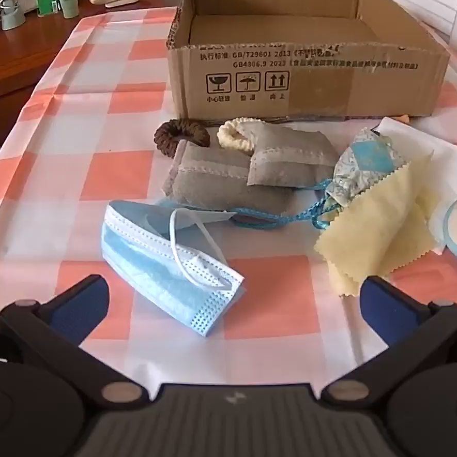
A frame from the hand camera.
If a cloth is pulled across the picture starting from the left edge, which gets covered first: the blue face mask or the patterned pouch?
The blue face mask.
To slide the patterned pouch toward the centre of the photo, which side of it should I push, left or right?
Right.
